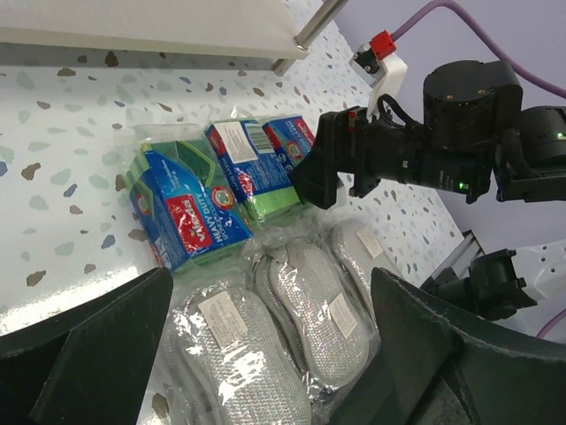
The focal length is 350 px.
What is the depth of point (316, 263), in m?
0.38
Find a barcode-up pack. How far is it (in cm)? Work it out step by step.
Position in the image: (260, 183)
Opposite edges: (229, 120), (275, 213)
Span in the image = √((275 - 229)² + (213 - 120)²) = 104 px
Physical span ≈ 11.5 cm
Distance = focal length · physical span / span in the image = 350 · 11.5 / 104 = 38.7 cm
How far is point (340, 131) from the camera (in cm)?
33.9
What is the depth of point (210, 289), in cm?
30.0
